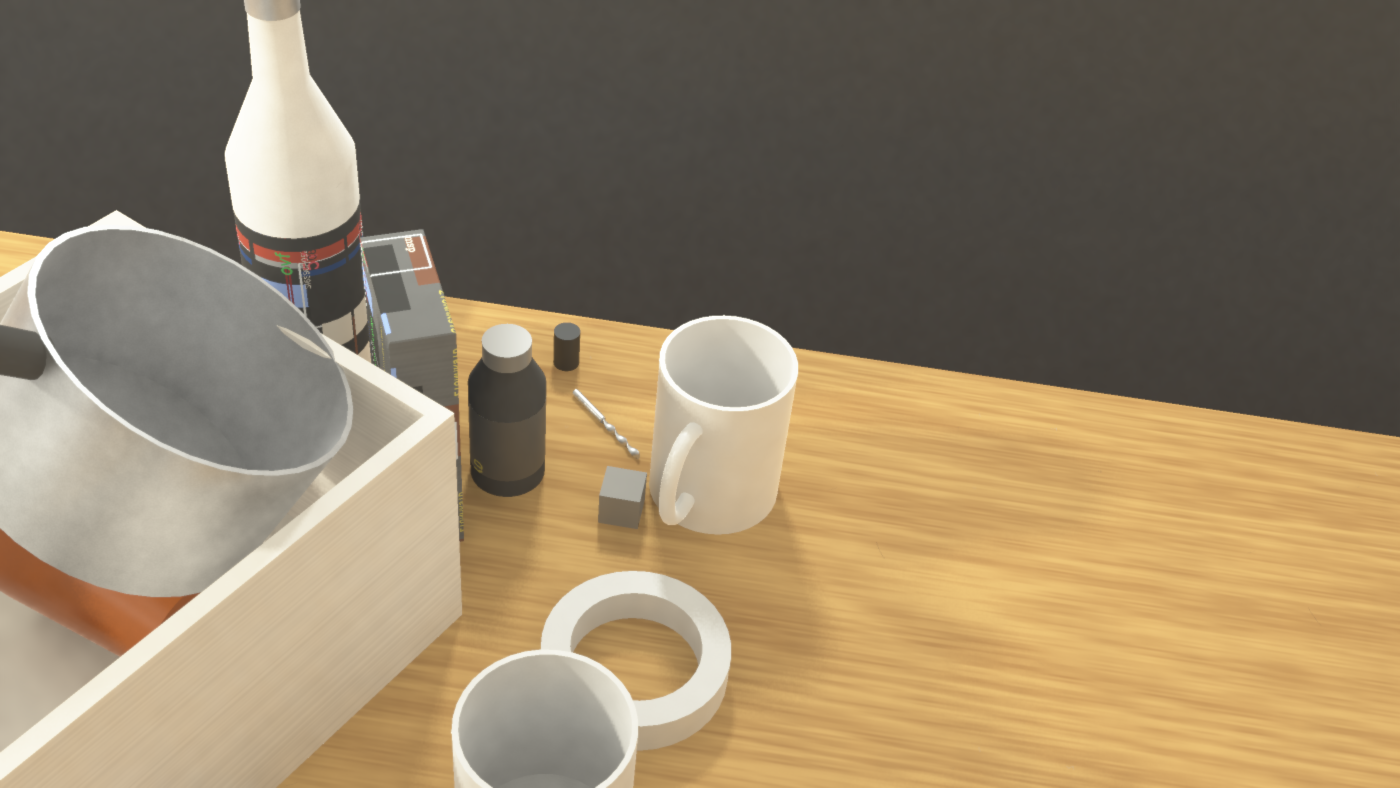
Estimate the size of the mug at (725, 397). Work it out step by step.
Physical span ≈ 13.7 cm
Edge pixels: (714, 533), (732, 316)
Span in pixels = √((732 - 714)² + (533 - 316)²) = 218 px
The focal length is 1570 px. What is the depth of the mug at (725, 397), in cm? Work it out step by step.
Distance = focal length × physical span / span in pixels = 1570 × 13.7 / 218 = 98.7 cm
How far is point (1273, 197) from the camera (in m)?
1.28
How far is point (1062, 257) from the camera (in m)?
1.35
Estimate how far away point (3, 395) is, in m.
0.72
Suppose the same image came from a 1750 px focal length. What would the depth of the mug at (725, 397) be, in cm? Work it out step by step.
Distance = focal length × physical span / span in pixels = 1750 × 13.7 / 218 = 110.0 cm
